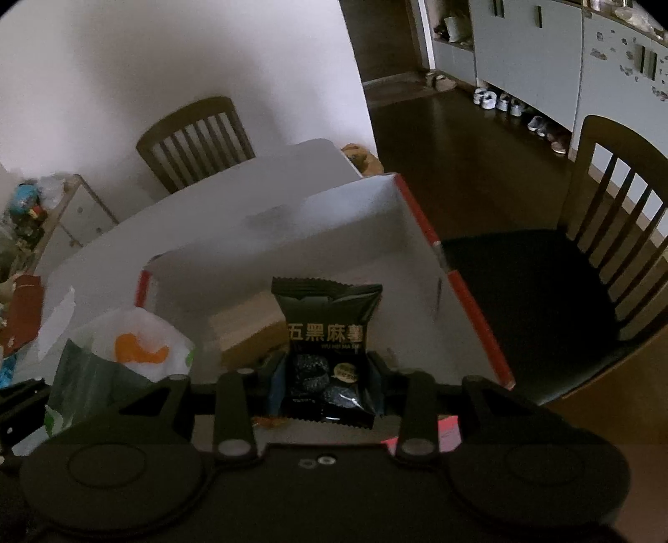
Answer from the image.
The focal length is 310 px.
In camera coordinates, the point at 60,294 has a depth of 0.529 meters.
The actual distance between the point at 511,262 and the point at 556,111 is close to 1.431 meters.
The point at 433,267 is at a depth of 0.228 meters.
